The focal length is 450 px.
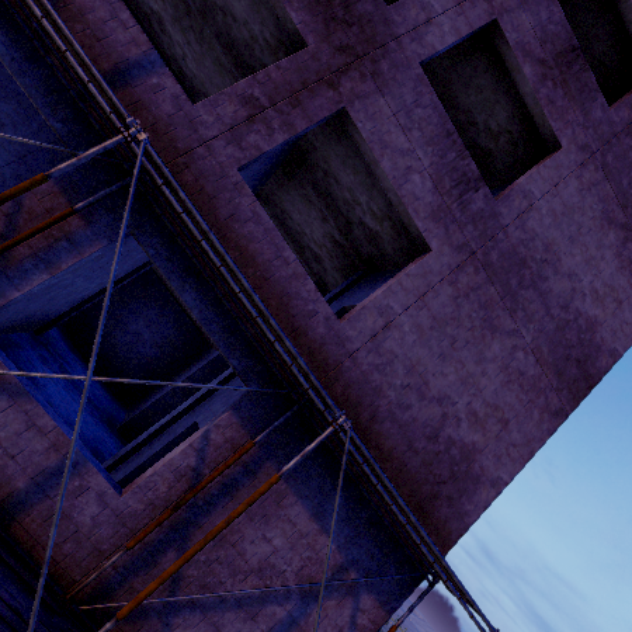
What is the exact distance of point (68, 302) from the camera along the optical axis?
12.0 meters

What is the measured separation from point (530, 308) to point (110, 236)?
755 centimetres

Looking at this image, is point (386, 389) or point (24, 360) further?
point (24, 360)

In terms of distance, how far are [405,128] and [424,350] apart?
3.97 m

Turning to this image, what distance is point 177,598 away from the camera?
253 inches

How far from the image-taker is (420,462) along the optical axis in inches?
311

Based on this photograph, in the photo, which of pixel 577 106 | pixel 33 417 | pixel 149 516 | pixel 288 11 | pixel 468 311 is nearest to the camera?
pixel 33 417

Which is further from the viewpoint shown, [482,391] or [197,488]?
[482,391]

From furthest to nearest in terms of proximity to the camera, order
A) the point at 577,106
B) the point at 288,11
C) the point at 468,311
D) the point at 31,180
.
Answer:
the point at 577,106, the point at 468,311, the point at 288,11, the point at 31,180

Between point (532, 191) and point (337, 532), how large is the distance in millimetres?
7384

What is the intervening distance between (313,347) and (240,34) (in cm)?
722

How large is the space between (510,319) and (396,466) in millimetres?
3582

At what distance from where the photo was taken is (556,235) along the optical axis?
8966 mm

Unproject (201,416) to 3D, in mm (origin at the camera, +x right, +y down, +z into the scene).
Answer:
(-2298, 2044, 9387)

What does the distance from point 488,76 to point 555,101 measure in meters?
1.77

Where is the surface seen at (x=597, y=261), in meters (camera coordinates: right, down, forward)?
(6.11, -1.17, 9.33)

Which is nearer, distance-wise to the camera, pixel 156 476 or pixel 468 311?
pixel 156 476

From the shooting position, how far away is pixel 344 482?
743 centimetres

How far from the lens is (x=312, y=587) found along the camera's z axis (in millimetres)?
7249

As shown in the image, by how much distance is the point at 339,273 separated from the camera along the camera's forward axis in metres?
13.6

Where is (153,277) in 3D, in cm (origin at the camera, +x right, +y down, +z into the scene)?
(-623, -151, 1784)

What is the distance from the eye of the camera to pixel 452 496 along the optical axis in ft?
26.6

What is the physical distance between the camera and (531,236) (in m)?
8.75
